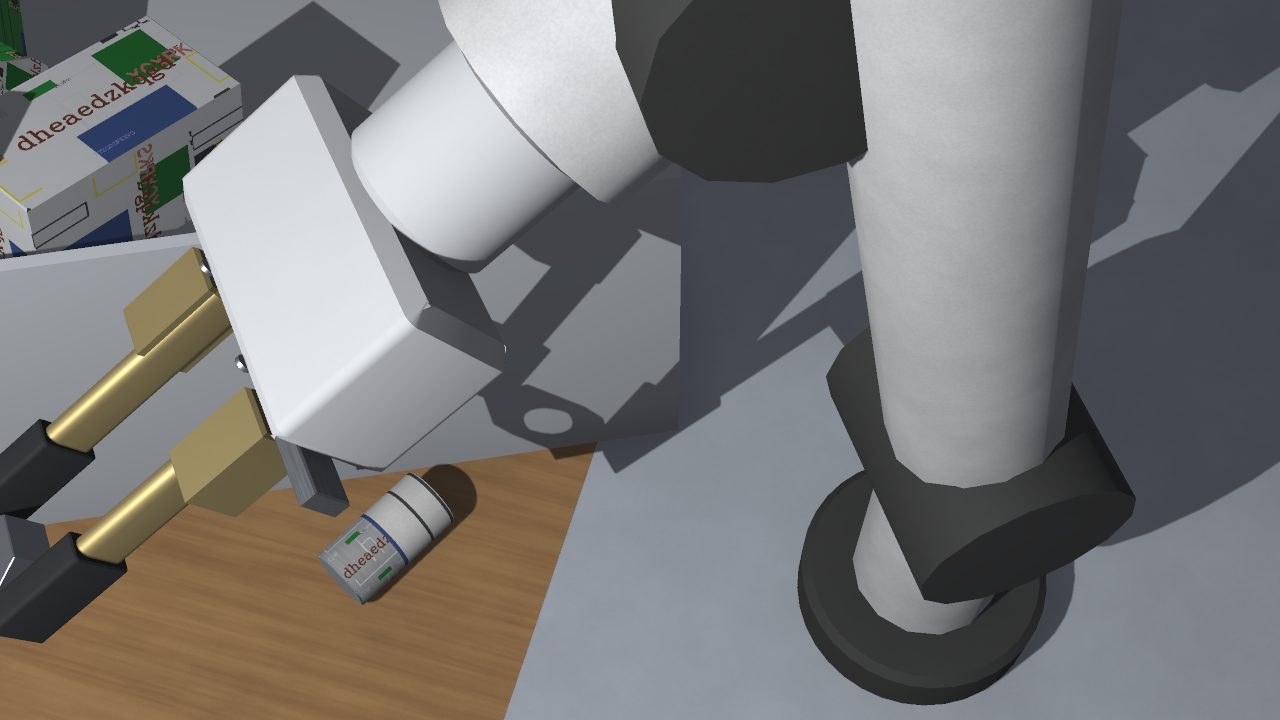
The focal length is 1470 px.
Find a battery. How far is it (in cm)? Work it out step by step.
Position in the image: (386, 538)
Edge pixels: (338, 582), (435, 491)
Span in the image = √((435 − 338)² + (582 − 491)²) = 133 px
Physical span ≈ 6.3 cm
Distance from the camera = focal length × physical span ÷ span in the image = 1470 × 6.3 ÷ 133 = 69.6 cm
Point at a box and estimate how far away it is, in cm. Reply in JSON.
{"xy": [109, 142], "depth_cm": 67.6}
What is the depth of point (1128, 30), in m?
0.900
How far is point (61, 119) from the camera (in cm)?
67.9
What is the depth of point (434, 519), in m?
0.718
